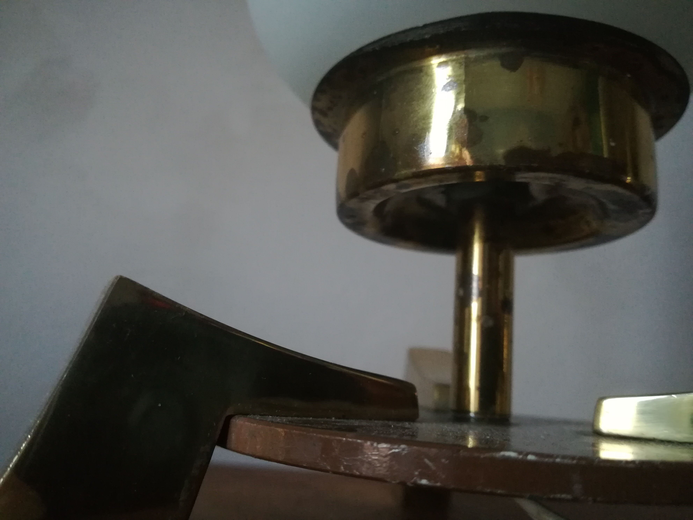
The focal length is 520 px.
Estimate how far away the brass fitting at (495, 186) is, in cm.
12.9
